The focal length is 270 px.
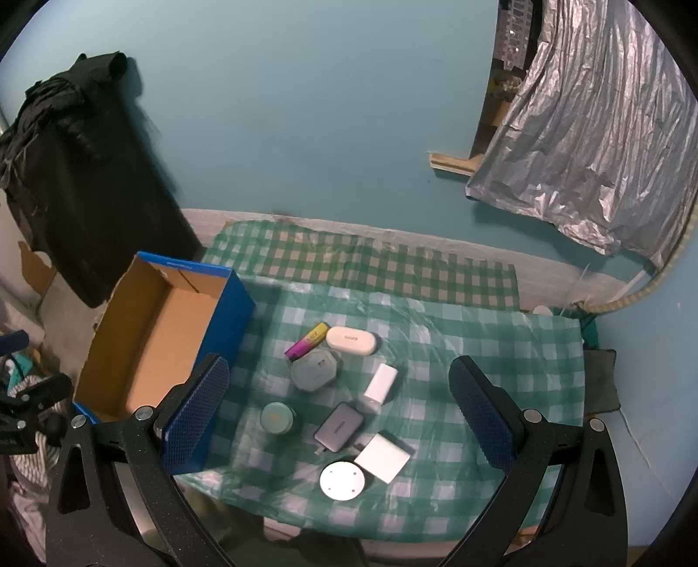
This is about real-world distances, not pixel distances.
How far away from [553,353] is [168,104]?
1183mm

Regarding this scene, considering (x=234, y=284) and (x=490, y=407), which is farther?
(x=234, y=284)

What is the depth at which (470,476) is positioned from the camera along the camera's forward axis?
0.278 metres

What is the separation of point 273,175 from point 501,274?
2.755 feet

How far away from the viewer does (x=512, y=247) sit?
794 mm

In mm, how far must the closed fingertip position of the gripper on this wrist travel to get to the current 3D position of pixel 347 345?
257

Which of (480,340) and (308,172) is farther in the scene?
(308,172)

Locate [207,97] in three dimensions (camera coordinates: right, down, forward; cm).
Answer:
(-37.3, -52.9, 56.9)

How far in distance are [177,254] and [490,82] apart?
4.431 ft

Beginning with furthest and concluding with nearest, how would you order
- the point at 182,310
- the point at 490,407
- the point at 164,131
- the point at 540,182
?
the point at 164,131
the point at 540,182
the point at 182,310
the point at 490,407

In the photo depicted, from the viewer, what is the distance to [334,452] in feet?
0.952

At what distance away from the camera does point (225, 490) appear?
282 millimetres

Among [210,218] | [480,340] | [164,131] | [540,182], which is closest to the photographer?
[480,340]

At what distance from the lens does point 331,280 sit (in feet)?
2.831

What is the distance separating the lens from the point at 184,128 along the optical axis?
673 millimetres

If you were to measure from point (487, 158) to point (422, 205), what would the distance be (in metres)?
0.287

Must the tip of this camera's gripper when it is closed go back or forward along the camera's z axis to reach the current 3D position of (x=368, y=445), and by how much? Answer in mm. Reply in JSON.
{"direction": "forward", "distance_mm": 170}

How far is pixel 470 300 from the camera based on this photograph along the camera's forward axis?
0.805m

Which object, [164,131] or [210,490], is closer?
[210,490]

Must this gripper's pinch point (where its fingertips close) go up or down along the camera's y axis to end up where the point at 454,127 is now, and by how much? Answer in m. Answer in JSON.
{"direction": "up", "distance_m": 0.412}

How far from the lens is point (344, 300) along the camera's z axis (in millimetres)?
446

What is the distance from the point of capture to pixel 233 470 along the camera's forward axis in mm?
302

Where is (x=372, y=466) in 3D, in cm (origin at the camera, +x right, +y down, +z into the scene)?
(4.4, 23.6, 28.4)

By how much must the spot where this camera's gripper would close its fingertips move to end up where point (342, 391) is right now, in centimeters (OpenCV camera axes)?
(0.4, 12.1, 23.9)

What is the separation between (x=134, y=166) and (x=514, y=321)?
4.011 feet

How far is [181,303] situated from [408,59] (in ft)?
2.265

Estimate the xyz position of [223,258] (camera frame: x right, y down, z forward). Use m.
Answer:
(-0.430, -0.089, 0.946)
